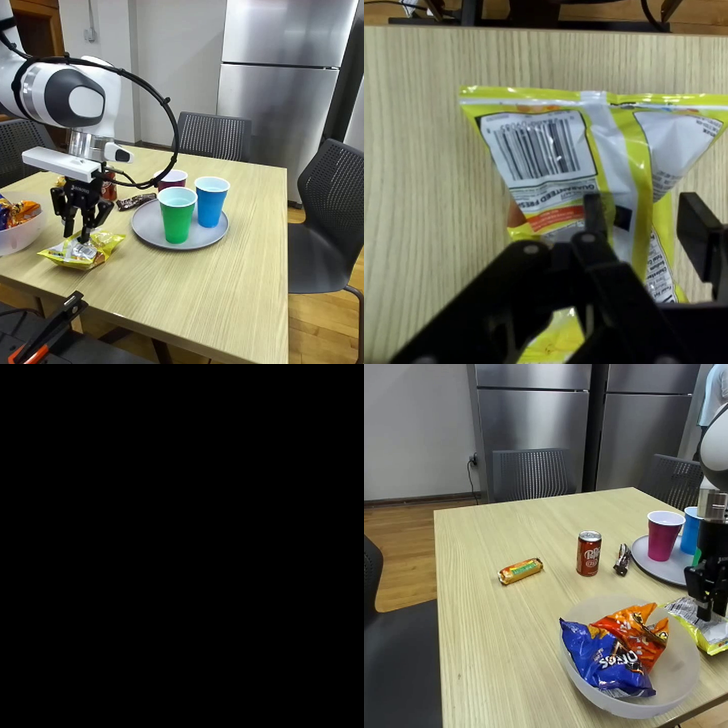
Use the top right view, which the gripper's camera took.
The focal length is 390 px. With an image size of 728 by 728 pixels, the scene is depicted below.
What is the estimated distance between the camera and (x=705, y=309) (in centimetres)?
9.3

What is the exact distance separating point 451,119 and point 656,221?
0.121 metres

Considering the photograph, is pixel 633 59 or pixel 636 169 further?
pixel 633 59

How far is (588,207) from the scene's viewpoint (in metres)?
0.152

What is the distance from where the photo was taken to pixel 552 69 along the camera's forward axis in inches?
8.41

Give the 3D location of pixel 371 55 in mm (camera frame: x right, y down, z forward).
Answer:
(-91, -66, 208)

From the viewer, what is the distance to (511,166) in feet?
0.534

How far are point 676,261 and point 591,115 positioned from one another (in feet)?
0.420

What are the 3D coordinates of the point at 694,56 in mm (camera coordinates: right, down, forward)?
(86, -73, 218)

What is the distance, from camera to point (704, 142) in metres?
0.163

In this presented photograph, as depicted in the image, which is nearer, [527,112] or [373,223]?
[527,112]

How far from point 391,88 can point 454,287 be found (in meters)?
0.114

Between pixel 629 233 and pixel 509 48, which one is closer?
pixel 629 233

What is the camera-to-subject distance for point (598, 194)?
16.2 centimetres

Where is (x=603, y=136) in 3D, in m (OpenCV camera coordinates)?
(0.023, -0.018, 0.151)

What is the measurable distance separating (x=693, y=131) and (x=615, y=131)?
0.035 metres

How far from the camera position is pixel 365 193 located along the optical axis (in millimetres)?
216

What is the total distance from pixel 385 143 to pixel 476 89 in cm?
8.3

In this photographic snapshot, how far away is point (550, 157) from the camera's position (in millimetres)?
157

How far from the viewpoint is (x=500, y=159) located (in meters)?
0.163

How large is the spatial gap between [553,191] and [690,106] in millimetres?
67
